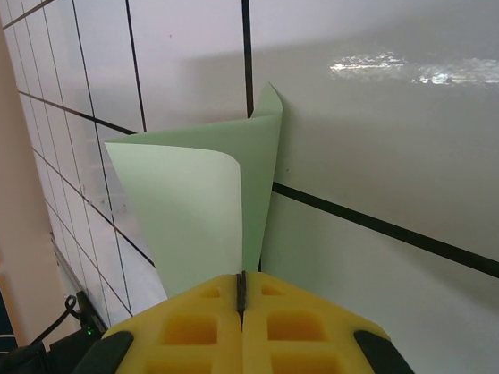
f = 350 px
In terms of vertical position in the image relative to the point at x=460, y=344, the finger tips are further up.
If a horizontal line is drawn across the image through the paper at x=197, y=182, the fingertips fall below it.
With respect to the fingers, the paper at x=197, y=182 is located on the left.
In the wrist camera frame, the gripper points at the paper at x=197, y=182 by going up.
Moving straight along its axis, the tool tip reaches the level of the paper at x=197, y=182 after 4 centimeters.
